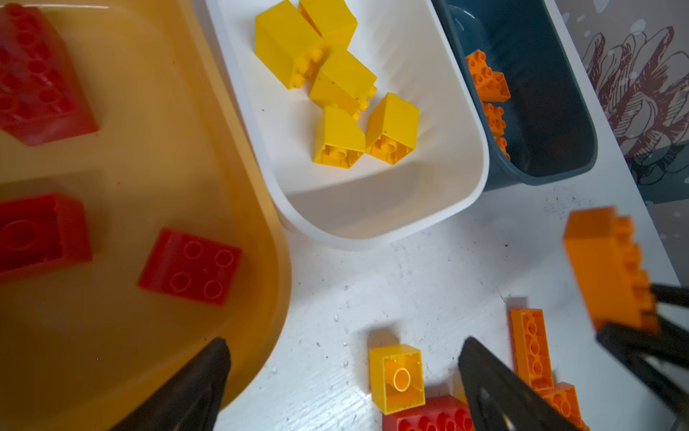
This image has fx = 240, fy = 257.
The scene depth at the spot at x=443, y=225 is twenty-three centimetres.
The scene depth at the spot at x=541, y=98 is twenty-seven centimetres.
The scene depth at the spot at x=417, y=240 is twenty-two centimetres.
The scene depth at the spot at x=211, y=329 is fifteen centimetres.
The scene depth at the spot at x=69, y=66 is fourteen centimetres.
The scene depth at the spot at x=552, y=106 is twenty-seven centimetres.
